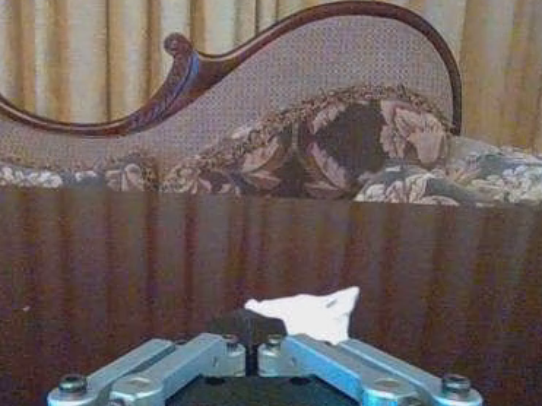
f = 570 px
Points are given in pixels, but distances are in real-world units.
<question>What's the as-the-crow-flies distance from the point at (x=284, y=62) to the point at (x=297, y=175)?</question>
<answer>38.3 cm</answer>
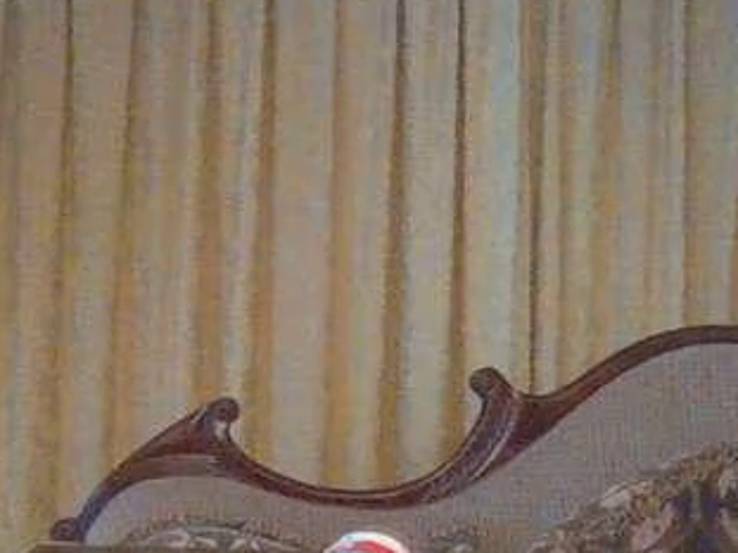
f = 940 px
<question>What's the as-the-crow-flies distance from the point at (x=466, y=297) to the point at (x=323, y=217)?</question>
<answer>43.4 cm</answer>
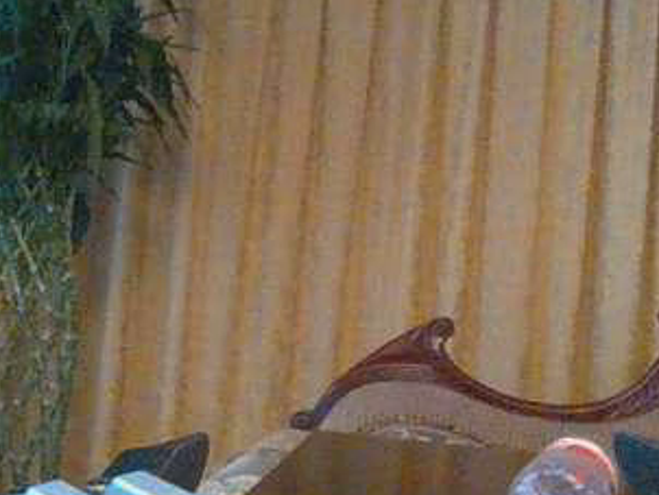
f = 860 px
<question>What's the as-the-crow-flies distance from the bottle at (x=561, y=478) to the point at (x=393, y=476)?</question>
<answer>22.3 cm</answer>
